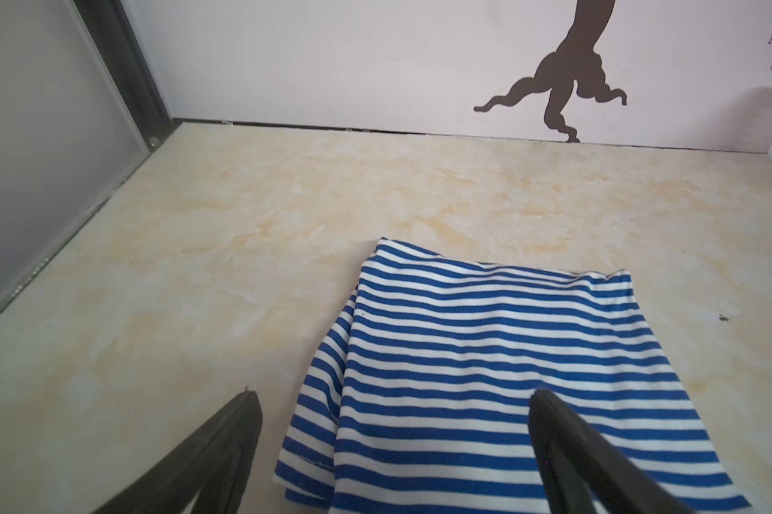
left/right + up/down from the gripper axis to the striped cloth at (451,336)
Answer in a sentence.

The gripper should go 4.4 cm to the right and 5.5 cm down.

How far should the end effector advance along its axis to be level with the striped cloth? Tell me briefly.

Around 9.2 cm to go.

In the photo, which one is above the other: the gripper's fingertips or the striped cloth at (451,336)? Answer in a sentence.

In the photo, the striped cloth at (451,336) is above the gripper's fingertips.

